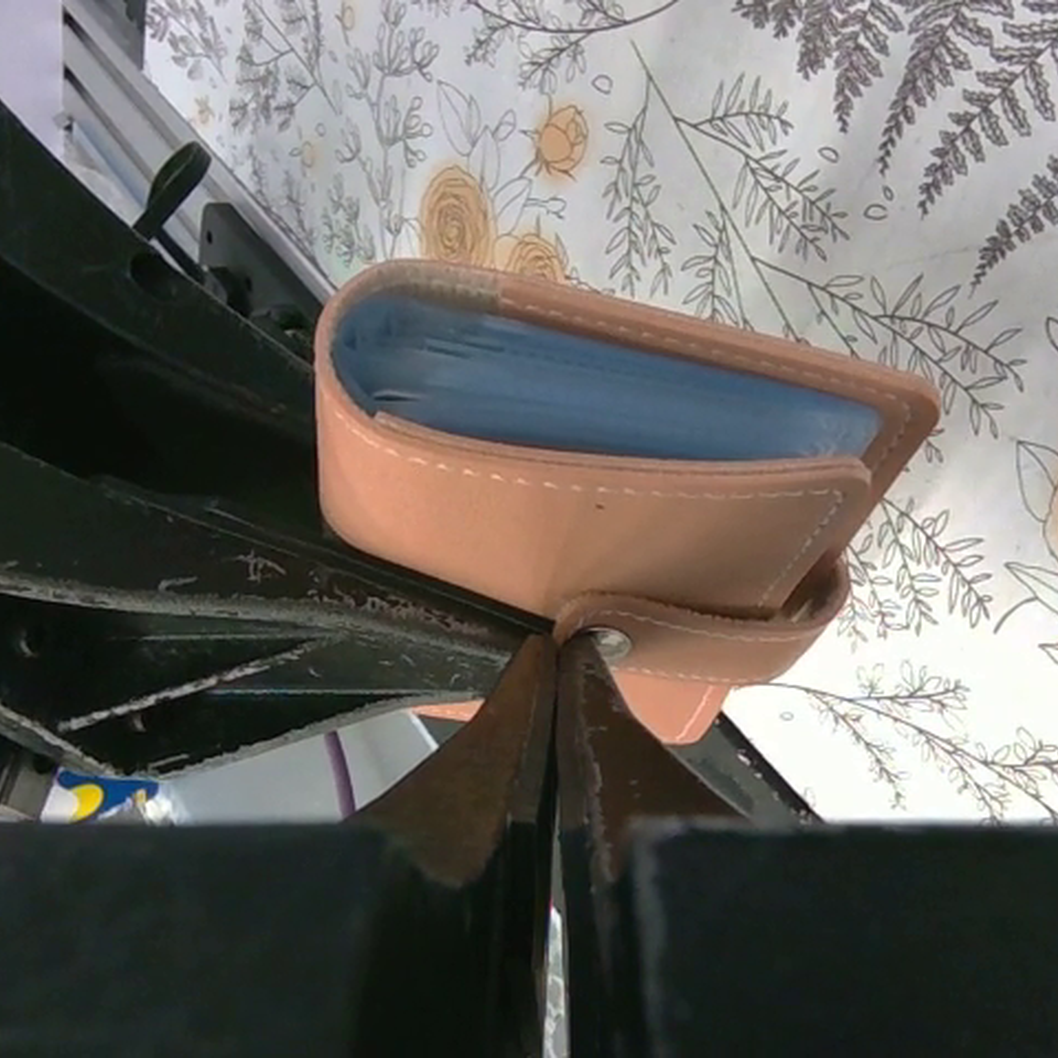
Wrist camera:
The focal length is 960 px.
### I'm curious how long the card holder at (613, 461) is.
7.6 centimetres

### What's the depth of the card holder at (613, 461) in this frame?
11.0 centimetres

